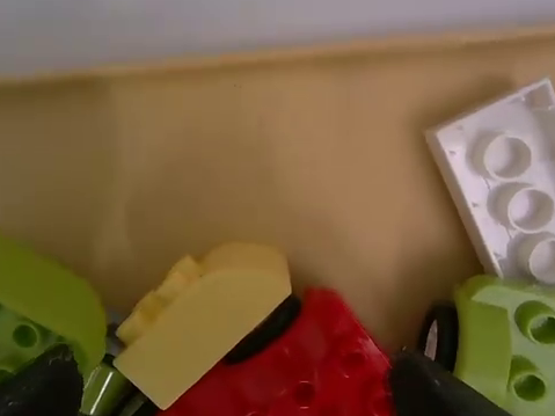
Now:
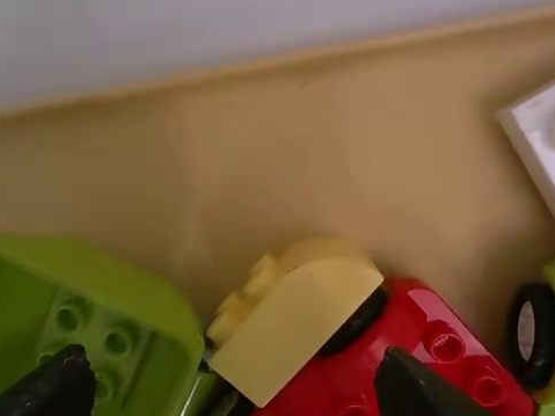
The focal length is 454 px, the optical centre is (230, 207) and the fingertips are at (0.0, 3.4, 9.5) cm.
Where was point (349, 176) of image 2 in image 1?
[275, 182]
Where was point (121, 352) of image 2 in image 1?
[30, 344]
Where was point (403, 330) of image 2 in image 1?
[312, 341]
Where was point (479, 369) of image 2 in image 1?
[378, 384]
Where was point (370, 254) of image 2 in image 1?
[287, 261]
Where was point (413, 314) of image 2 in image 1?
[323, 326]
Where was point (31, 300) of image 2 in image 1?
out of view
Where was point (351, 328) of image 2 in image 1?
[260, 336]
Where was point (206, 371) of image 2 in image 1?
[114, 368]
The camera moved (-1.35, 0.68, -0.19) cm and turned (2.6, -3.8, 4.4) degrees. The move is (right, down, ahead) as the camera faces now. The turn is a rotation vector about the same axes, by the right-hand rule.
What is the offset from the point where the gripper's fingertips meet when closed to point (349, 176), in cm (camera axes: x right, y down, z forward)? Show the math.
Match in image 1: (275, 182)
Lens distortion: small
With the camera's turn undone = (275, 182) rotated by (-2.6, 3.8, -4.4) degrees = (304, 198)
Disparity in x = 304 - 349 = -45 px
Pixels from centre = 304 - 230 = 74 px
Depth = (focal length * move right - pixels from centre * move ahead) / disparity = (454 * (-1.35) - 74 * (-0.19)) / (-45) = (-612.9 - (-14.06)) / (-45) = -598.84 / (-45) = 13.3 cm
Right of the camera = (x - centre x) * depth / focal length = (349 - 230) * 13.3 / 454 = 3.5 cm
Down from the camera = (y - centre y) * depth / focal length = (176 - 207) * 13.3 / 454 = -0.9 cm
Offset = (right, down, depth) - fingertips = (3.5, -0.9, 13.3) - (0.0, 3.4, 9.5) = (3.5, -4.3, 3.8) cm
Between the fingers? no
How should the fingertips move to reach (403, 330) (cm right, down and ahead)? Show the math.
Match in image 1: (312, 341)
Lens distortion: small
With the camera's turn undone = (312, 341) rotated by (-2.6, 3.8, -4.4) degrees = (356, 358)
Disparity in x = 356 - 403 = -47 px
Pixels from centre = 356 - 230 = 126 px
Depth = (focal length * move right - pixels from centre * move ahead) / disparity = (454 * (-1.35) - 126 * (-0.19)) / (-47) = (-612.9 - (-23.94)) / (-47) = -588.96 / (-47) = 12.5 cm
Right of the camera = (x - centre x) * depth / focal length = (403 - 230) * 12.5 / 454 = 4.8 cm
Down from the camera = (y - centre y) * depth / focal length = (330 - 207) * 12.5 / 454 = 3.4 cm
Offset = (right, down, depth) - fingertips = (4.8, 3.4, 12.5) - (0.0, 3.4, 9.5) = (4.8, 0.0, 3.0) cm
Between the fingers? no
